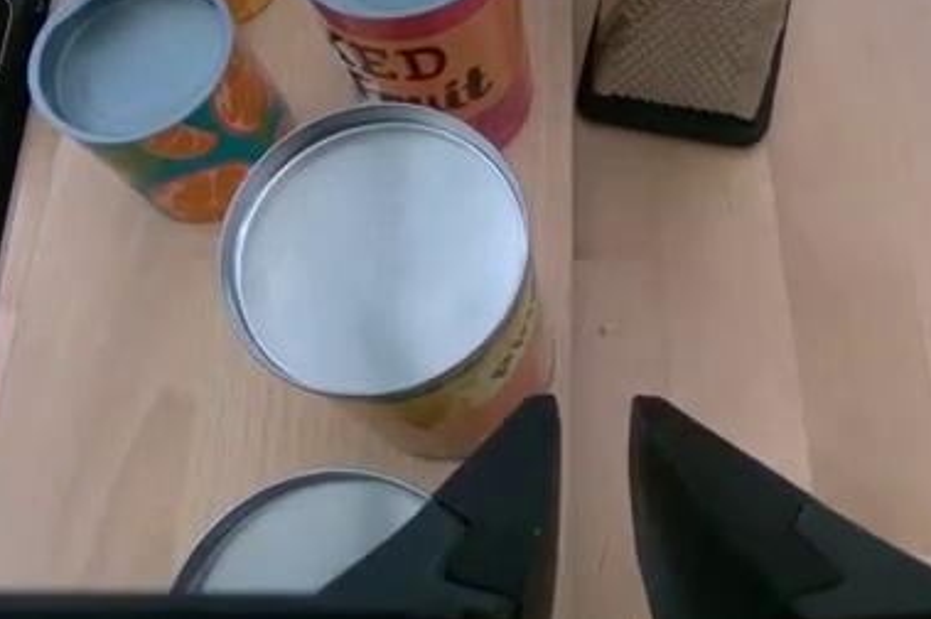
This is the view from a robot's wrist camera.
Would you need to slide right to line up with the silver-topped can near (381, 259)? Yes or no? No
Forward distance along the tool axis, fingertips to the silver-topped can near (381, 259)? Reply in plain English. The silver-topped can near (381, 259) lies ahead of the gripper tips, along the gripper axis, by 0.068 metres.
